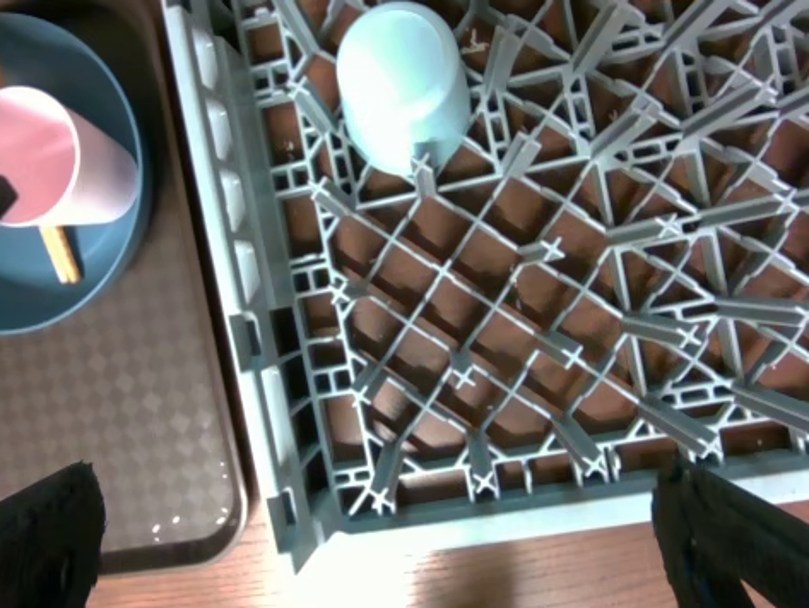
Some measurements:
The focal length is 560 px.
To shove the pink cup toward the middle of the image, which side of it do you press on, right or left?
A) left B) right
A
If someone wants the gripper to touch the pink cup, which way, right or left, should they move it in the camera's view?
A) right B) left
B
